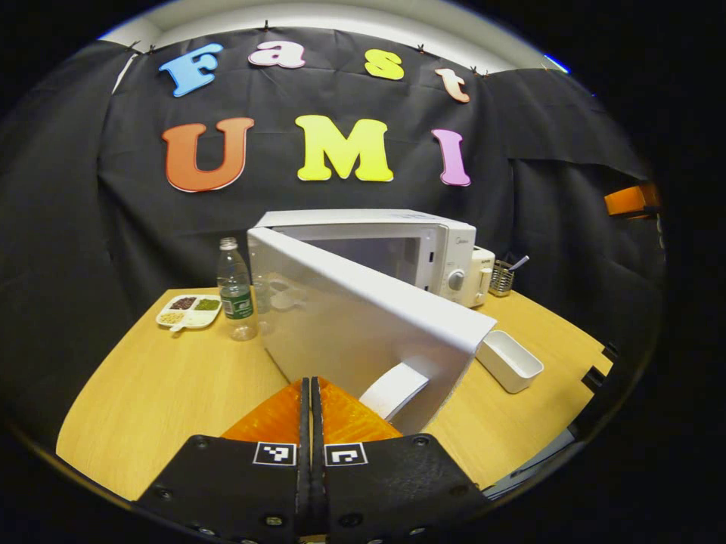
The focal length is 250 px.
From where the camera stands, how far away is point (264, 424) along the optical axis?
0.080 metres

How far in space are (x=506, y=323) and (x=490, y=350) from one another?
8.45 inches

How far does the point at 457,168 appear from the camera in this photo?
2.894ft

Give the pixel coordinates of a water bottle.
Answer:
[234, 292]

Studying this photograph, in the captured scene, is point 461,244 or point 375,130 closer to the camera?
point 461,244

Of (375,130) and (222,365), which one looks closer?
(222,365)

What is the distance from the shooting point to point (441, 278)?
0.432 metres

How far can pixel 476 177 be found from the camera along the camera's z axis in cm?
91.3

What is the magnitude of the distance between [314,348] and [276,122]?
780mm

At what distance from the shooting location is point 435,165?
0.853 meters

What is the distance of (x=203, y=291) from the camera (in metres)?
0.568

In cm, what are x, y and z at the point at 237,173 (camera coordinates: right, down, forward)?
(-36.4, -34.8, 60.6)

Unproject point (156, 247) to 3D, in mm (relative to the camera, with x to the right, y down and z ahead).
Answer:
(-624, -93, 537)

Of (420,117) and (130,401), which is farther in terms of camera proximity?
(420,117)

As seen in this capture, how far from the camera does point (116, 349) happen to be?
0.857 ft

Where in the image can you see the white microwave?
(379, 241)

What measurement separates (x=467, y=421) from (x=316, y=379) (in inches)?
10.45

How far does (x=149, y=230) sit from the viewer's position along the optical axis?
511mm

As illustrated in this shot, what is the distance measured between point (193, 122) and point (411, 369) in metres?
0.891

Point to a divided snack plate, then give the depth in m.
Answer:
(188, 310), 0.448 m

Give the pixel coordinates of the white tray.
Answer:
[510, 362]
